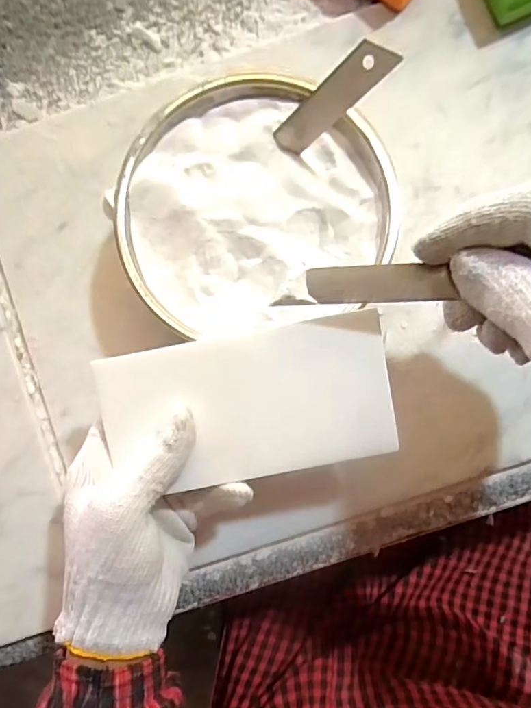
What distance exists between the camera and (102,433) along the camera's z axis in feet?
0.829

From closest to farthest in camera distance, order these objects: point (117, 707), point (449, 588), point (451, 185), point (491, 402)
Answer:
point (117, 707) < point (491, 402) < point (451, 185) < point (449, 588)

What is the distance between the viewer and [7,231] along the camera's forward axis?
334mm

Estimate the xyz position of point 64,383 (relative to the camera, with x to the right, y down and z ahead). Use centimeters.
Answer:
(-12.9, 2.2, 31.1)

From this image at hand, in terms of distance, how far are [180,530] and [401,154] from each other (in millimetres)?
273

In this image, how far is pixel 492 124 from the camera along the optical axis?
35.8 centimetres

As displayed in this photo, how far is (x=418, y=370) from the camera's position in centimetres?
31.7

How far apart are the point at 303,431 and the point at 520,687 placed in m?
0.316

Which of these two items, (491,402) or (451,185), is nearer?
(491,402)

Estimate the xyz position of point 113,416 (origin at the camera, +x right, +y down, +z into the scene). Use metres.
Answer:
(-0.079, 0.035, 0.249)

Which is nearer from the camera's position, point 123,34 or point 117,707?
point 117,707

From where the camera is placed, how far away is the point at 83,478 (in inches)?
9.55

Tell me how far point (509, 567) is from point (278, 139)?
41.0 cm

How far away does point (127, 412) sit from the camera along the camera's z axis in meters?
0.248

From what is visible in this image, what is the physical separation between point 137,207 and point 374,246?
0.427 ft

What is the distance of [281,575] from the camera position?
0.298 metres

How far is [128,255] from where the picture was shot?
0.924 feet

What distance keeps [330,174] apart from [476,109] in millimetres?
126

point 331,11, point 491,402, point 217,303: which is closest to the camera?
point 217,303

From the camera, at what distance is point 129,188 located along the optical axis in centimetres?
28.8

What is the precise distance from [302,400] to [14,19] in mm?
329

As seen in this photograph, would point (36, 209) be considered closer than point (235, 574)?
No

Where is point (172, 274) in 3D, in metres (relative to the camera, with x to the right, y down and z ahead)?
(-0.052, -0.038, 0.282)
